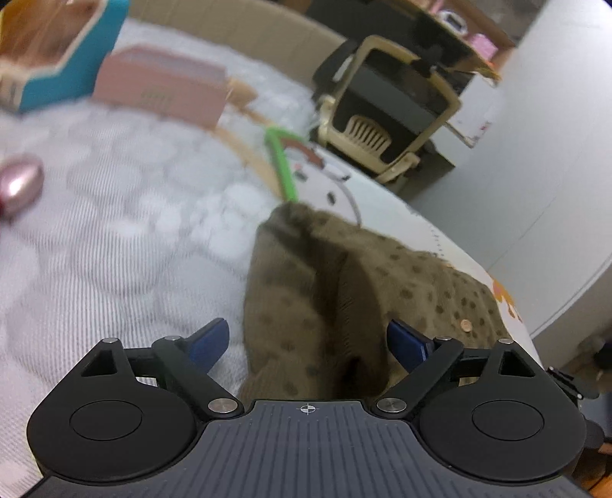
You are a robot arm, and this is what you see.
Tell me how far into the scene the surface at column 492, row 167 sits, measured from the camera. 48.0 inches
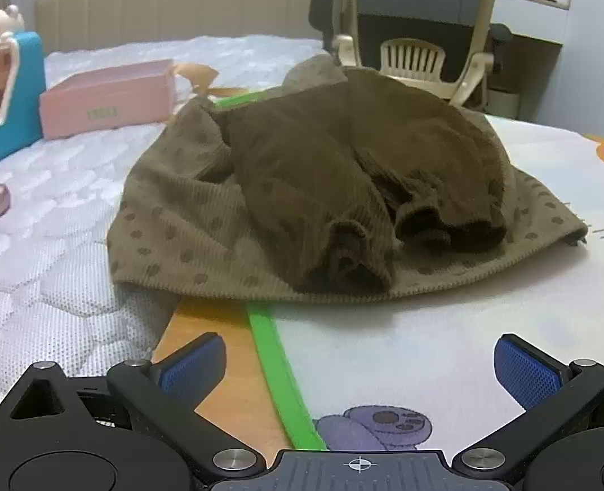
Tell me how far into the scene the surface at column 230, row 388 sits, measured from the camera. 7.7 inches
